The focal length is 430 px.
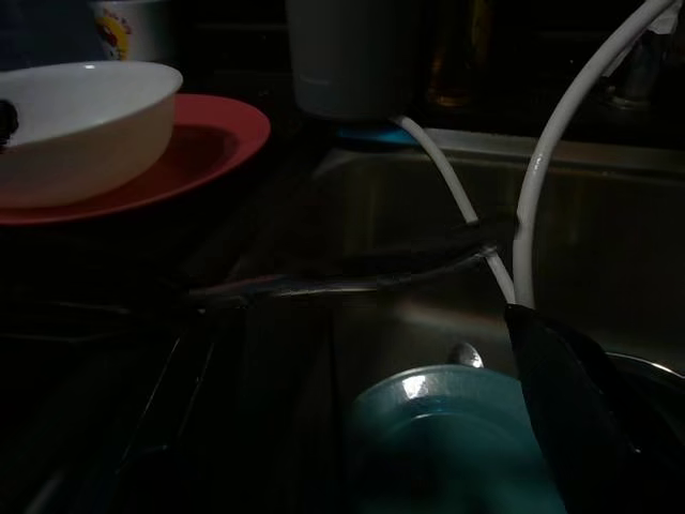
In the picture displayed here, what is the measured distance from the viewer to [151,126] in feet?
0.806

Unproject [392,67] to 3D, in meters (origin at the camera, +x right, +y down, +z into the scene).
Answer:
(0.040, -0.149, 0.350)

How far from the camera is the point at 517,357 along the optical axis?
10.1cm

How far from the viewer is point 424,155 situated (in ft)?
1.251

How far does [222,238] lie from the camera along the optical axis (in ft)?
0.824

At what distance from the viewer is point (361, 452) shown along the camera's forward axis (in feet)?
1.047

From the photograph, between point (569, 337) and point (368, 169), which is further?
point (368, 169)

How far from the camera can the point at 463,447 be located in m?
0.311

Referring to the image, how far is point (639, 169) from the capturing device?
0.331 metres

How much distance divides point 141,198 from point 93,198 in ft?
0.093

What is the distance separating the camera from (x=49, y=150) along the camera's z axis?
212mm

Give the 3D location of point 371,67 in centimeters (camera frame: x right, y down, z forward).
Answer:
(2.4, -14.7, 34.5)

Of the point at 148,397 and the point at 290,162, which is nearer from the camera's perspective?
the point at 148,397

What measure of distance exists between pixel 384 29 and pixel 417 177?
0.399 ft

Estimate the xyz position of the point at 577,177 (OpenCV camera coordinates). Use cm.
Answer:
(18.6, -5.9, 34.1)

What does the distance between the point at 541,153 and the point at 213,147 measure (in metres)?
0.216

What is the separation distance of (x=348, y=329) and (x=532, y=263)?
0.225m

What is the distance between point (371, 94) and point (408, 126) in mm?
42

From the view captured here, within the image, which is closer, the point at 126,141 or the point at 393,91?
the point at 126,141

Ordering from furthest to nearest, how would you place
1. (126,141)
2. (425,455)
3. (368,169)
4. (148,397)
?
(368,169)
(425,455)
(126,141)
(148,397)

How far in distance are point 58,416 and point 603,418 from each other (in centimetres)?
17.6

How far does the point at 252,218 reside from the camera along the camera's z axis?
0.277m

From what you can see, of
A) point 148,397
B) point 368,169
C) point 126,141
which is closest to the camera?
point 148,397
